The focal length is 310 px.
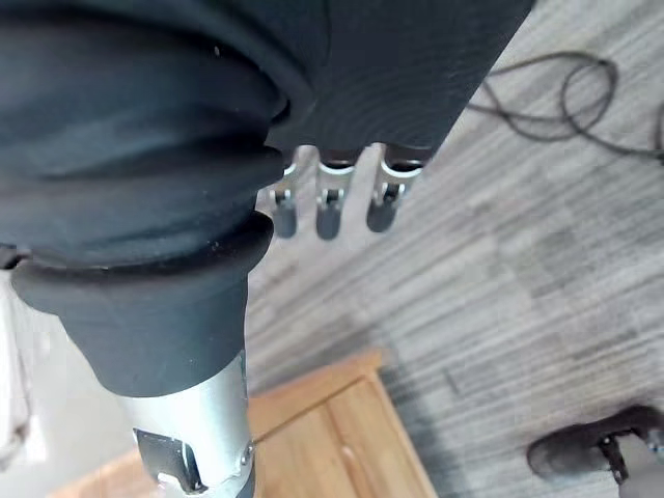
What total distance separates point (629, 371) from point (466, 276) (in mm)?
255

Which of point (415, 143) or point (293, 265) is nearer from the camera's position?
point (415, 143)

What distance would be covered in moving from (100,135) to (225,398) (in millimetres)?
60

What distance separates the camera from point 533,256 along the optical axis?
0.508 metres

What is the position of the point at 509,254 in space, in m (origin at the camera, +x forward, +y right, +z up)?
(0.524, 0.310, 0.011)

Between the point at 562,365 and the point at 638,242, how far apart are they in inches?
8.26

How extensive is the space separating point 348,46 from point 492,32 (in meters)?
0.030

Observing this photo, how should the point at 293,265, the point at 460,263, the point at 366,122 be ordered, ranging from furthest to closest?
the point at 293,265, the point at 460,263, the point at 366,122

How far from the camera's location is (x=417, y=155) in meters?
0.106

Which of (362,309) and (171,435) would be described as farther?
(362,309)

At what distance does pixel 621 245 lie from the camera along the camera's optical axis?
45.5 cm

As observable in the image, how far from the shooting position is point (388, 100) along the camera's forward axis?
7.9cm

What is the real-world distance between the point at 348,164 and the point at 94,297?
0.101 meters

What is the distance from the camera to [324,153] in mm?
125

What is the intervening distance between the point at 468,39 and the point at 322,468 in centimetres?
39.4

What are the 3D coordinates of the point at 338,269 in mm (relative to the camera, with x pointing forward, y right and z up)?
(690, 34, -18)

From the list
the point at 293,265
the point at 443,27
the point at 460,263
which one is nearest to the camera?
the point at 443,27

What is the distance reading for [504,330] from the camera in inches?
20.87

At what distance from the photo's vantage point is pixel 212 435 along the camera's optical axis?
7.4cm

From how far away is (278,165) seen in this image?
0.217 feet

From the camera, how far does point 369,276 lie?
2.135ft

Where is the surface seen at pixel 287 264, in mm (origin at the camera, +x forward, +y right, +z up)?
(768, -86, -7)

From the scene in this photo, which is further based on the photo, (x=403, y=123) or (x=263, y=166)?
(x=403, y=123)
